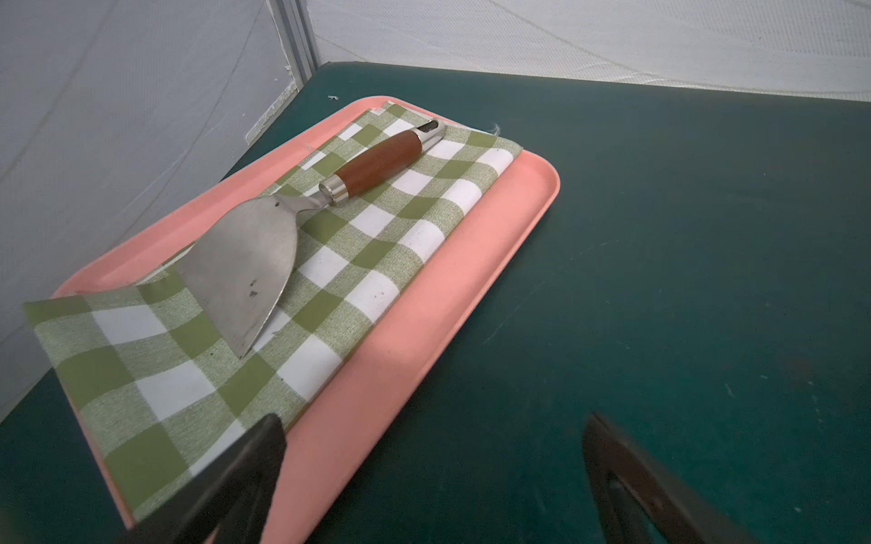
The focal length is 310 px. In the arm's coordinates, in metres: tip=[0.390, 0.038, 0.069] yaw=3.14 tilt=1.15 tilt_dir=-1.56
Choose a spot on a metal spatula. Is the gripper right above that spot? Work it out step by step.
Metal spatula: at (249, 263)
Where the gripper would land: (435, 466)
Gap right in the image ≈ -0.107 m
Gap up in the image ≈ 0.093 m
Image right, in the arm's axes = (cos(yaw), sin(yaw)) = (cos(3.14), sin(3.14)) = (-1.000, 0.002)
Image up, in the arm's axes = (-sin(yaw), cos(yaw)) = (-0.002, -1.000)
Move = gap right * image right + gap up * image up = -0.107 * (-1.000, 0.002) + 0.093 * (-0.002, -1.000) = (0.107, -0.093) m
New position = tip + move = (0.390, 0.038) + (0.107, -0.093) = (0.497, -0.055) m
Length of the move = sqrt(0.107^2 + (-0.093)^2) = 0.142 m
Lined up (within 0.02 m)? 0.142 >= 0.02, so no
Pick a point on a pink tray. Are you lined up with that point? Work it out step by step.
Pink tray: at (518, 213)
Where the gripper would land: (435, 466)
Gap right in the image ≈ 0.062 m
Gap up in the image ≈ 0.144 m
Image right, in the arm's axes = (cos(yaw), sin(yaw)) = (cos(3.14), sin(3.14)) = (-1.000, 0.002)
Image up, in the arm's axes = (-sin(yaw), cos(yaw)) = (-0.002, -1.000)
Move = gap right * image right + gap up * image up = 0.062 * (-1.000, 0.002) + 0.144 * (-0.002, -1.000) = (-0.062, -0.144) m
New position = tip + move = (0.390, 0.038) + (-0.062, -0.144) = (0.328, -0.106) m
Length of the move = sqrt((-0.062)^2 + (-0.144)^2) = 0.157 m
Lined up (within 0.02 m)? 0.157 >= 0.02, so no
